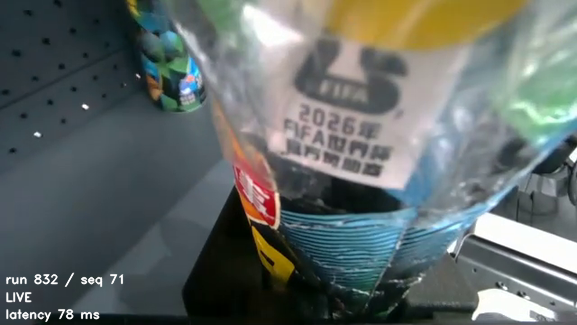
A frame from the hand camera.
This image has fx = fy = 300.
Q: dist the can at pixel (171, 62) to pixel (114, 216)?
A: ~159 millimeters
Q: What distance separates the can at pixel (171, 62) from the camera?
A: Its depth is about 297 millimeters.
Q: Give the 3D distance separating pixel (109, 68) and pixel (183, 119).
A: Straight line: 93 millimeters.
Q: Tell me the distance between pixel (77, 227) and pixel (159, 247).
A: My estimate is 74 millimeters.
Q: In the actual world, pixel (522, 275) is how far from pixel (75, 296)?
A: approx 519 millimeters
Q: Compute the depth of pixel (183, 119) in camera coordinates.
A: Somewhere near 348 millimeters.
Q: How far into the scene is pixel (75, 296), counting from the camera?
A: Depth: 210 millimeters.
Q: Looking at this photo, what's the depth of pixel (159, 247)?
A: Roughly 241 millimeters from the viewpoint.
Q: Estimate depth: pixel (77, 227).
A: 246 millimeters, roughly.
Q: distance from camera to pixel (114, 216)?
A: Roughly 256 millimeters from the viewpoint.
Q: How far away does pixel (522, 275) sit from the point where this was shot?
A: Pixel (522, 275) sits about 400 millimeters away.
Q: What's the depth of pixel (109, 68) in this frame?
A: Approximately 317 millimeters.
